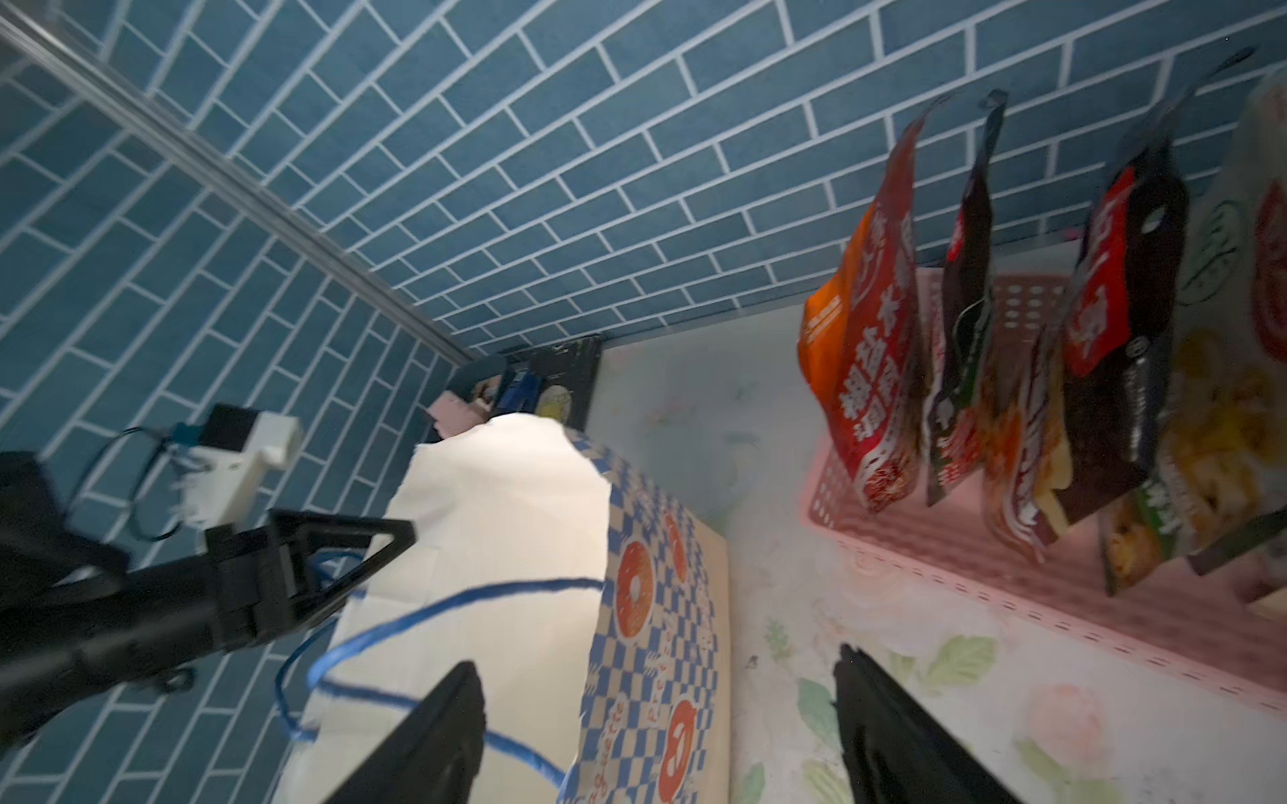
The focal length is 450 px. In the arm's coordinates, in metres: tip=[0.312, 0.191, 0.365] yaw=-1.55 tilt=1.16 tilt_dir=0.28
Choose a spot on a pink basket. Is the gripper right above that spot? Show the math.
Pink basket: pixel (1177, 624)
Going straight down, the gripper lands at: (887, 742)
Offset right in the image ≈ 0.196 m
Offset up in the image ≈ 0.059 m
Image right, in the arm's axes = (cos(yaw), sin(yaw)) = (cos(-1.55), sin(-1.55)) = (0.021, -1.000)
Image up, in the arm's axes = (-sin(yaw), cos(yaw)) = (1.000, 0.021)
Move = offset right × image right + offset up × image up = 0.196 × (0.021, -1.000) + 0.059 × (1.000, 0.021) = (0.063, -0.195) m
New position = tip + move = (0.312, 0.191) + (0.063, -0.195) = (0.375, -0.004) m
Length of the move = √(0.063² + (-0.195)²) = 0.205 m
Lined up (within 0.02 m)? 0.205 ≥ 0.02, so no
